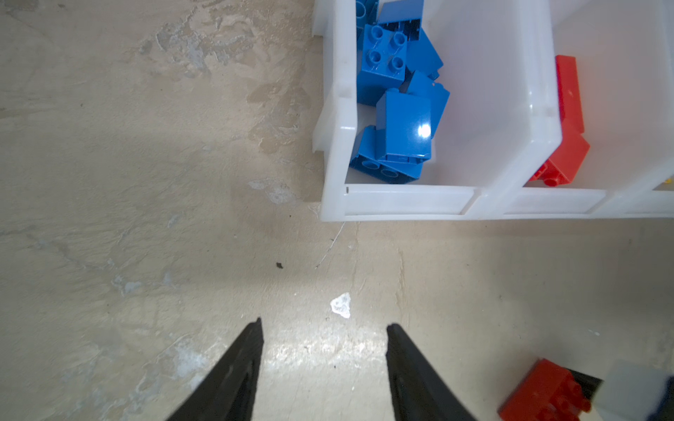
If a strip of tape covers one side edge of the picture far enough to hide the red lego @ [548, 398] but not the blue brick @ [403, 111], which edge is it on: right or left?
=> Right
If a vertical line is drawn on the image halfway between the blue brick @ [403, 111] and the red lego @ [548, 398], is the red lego @ [548, 398] to its right or left?
=> Right
If objects were handed over in order from the top of the image to the bottom, which of the blue brick @ [403, 111] or the red lego @ [548, 398] would be handed over last?
=> The red lego
If this photo were turned upside down, which would then appear higher in it: the red lego @ [548, 398] or the blue brick @ [403, 111]?
=> The red lego
